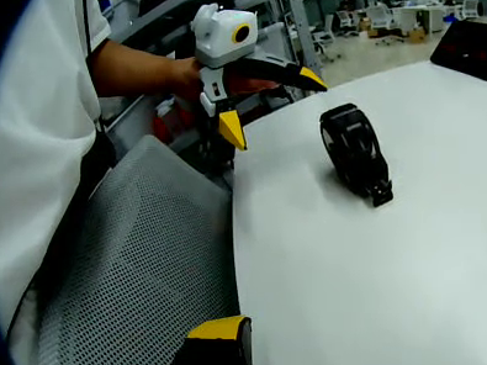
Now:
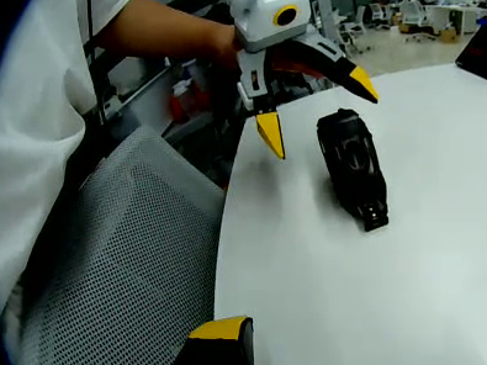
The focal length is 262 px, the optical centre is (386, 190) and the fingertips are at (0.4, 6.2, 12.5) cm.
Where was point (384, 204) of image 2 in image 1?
[388, 181]
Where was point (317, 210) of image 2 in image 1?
[323, 196]
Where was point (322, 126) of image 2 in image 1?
[325, 119]
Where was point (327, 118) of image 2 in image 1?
[329, 113]
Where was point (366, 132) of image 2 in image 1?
[366, 120]
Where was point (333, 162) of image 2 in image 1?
[338, 149]
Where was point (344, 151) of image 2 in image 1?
[350, 136]
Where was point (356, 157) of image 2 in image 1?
[361, 141]
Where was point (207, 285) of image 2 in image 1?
[227, 283]
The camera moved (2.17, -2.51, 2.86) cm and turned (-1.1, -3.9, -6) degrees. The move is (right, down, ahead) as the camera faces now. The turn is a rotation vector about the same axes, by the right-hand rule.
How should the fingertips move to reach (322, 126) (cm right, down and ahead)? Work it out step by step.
Same point in image 1: (325, 119)
Lens distortion: small
With the camera's turn undone = (325, 119) rotated by (1.1, 3.9, 6) degrees = (351, 109)
Parallax in x = 351 - 322 = 29 px
Pixels from centre = 351 - 386 = -35 px
Depth = (focal length * move right - pixels from centre * move ahead) / parallax = (262 * 2.17 - (-35) * 2.86) / 29 = (568.54 - (-100.1)) / 29 = 668.64 / 29 = 23.1 cm
Right of the camera ≈ -5.9 cm
Down from the camera ≈ -6.0 cm
Offset = (right, down, depth) - fingertips = (-5.9, -6.0, 23.1) - (0.4, 6.2, 12.5) = (-6.3, -12.2, 10.6) cm
Between the fingers? no
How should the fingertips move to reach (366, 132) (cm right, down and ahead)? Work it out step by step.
Same point in image 1: (366, 120)
Lens distortion: small
With the camera's turn undone = (366, 120) rotated by (1.1, 3.9, 6) degrees = (391, 114)
Parallax in x = 391 - 366 = 25 px
Pixels from centre = 391 - 386 = 5 px
Depth = (focal length * move right - pixels from centre * move ahead) / parallax = (262 * 2.17 - 5 * 2.86) / 25 = (568.54 - 14.3) / 25 = 554.24 / 25 = 22.2 cm
Right of the camera ≈ -1.7 cm
Down from the camera ≈ -5.1 cm
Offset = (right, down, depth) - fingertips = (-1.7, -5.1, 22.2) - (0.4, 6.2, 12.5) = (-2.1, -11.3, 9.7) cm
Between the fingers? no
